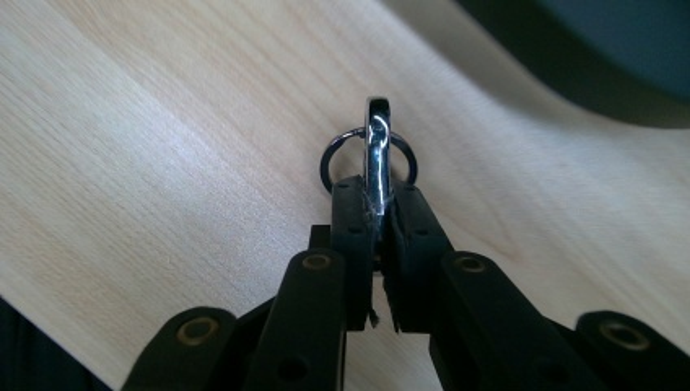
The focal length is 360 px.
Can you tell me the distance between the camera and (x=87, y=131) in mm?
120

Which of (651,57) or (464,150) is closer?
(651,57)

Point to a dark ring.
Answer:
(410, 158)

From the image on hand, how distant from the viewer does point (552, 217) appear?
11.8cm

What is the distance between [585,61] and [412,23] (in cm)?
5.1

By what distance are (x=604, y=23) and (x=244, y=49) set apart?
0.331ft

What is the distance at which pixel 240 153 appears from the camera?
11.9 cm

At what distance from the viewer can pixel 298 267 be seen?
7.3 centimetres

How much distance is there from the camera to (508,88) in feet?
0.377

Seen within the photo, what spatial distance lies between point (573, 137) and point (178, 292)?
0.145m

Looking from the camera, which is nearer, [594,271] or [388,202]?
[388,202]

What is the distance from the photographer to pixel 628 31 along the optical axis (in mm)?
85

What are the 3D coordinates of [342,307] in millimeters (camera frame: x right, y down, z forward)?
(0, 20, 64)

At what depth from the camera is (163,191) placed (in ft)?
0.398

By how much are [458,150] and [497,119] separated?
0.053ft

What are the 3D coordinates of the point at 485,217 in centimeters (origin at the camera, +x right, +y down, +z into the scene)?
(4.8, 0.8, 11.9)

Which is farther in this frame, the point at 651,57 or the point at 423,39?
the point at 423,39

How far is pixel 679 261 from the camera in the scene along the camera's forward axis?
11.8cm
